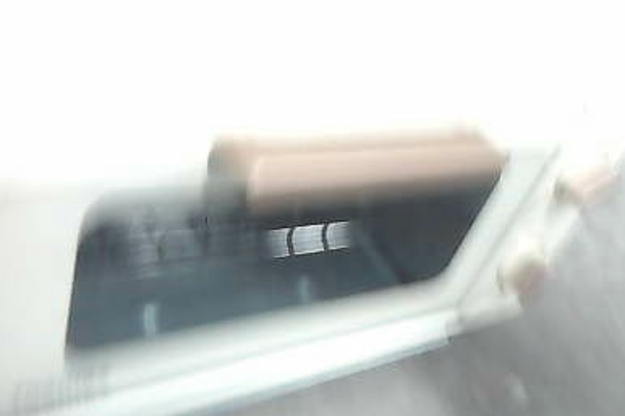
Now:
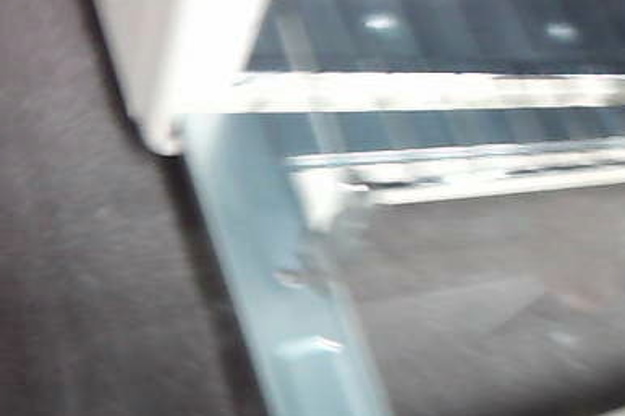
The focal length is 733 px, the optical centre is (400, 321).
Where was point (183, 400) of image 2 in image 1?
out of view
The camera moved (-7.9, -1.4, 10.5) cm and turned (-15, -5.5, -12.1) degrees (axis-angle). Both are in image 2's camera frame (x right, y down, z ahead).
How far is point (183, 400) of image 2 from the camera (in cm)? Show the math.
Same point in image 1: out of view, so can't triangulate
Depth ~ 23.2 cm
